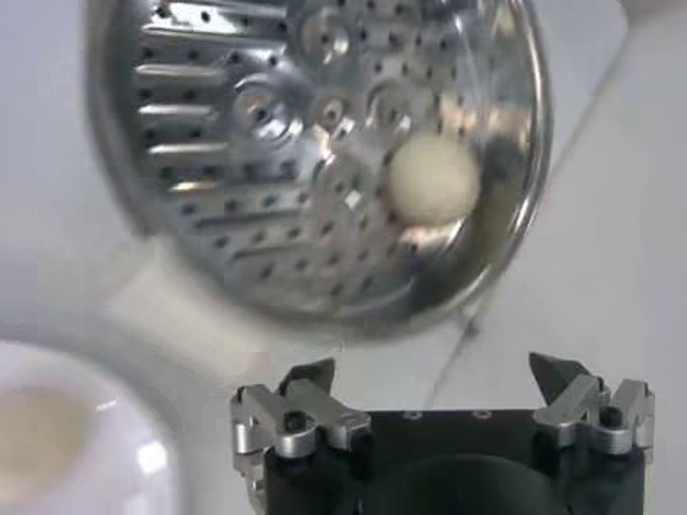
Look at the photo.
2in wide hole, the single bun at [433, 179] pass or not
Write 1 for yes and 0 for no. 0
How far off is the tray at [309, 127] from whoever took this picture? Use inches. ~13.2in
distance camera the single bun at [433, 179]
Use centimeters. ~35.0cm
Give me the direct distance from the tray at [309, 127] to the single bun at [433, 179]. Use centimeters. ~9.5cm
